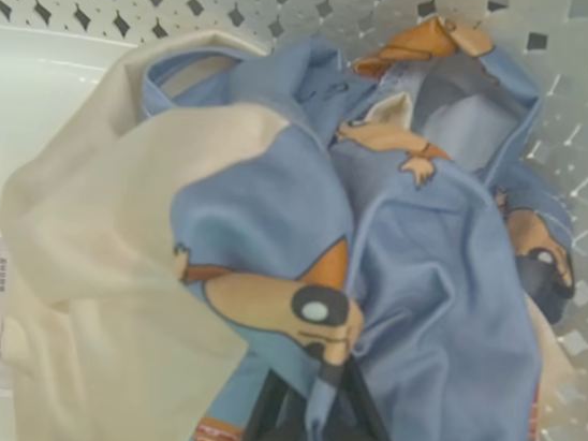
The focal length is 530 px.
Prompt: distance camera the spot at pixel 208,76
I need it in centimeters. Number only.
Response: 14.8

Prompt: How far back from the lens is the spot at pixel 554,126? I need it in centimeters. Number only.
Response: 13.1

Prompt: Need the closer of the spot at pixel 137,117 and the spot at pixel 39,50 to the camera.
Response: spot at pixel 137,117

Prompt: distance from camera to the spot at pixel 349,35? I need it in centimeters. Number only.
Response: 15.4

Prompt: How far from the camera would you say the spot at pixel 420,193 is? I need it in centimeters. Number only.
Response: 10.8

Prompt: the camera and the spot at pixel 472,179 more than 7 cm apart? Return a boolean.
Response: True

